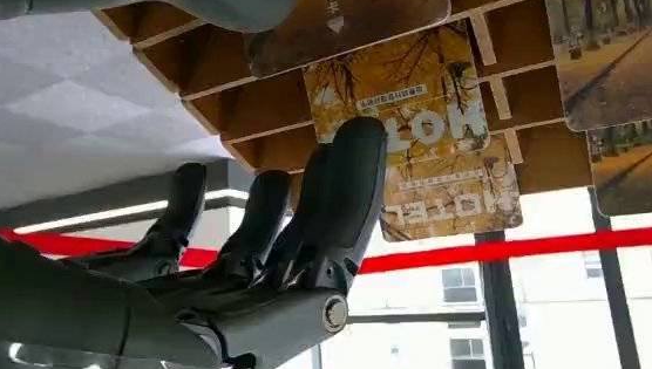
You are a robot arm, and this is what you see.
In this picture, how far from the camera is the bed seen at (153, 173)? Not in this picture
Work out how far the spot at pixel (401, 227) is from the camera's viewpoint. 20.5 cm
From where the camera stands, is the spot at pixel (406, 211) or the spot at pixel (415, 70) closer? The spot at pixel (415, 70)
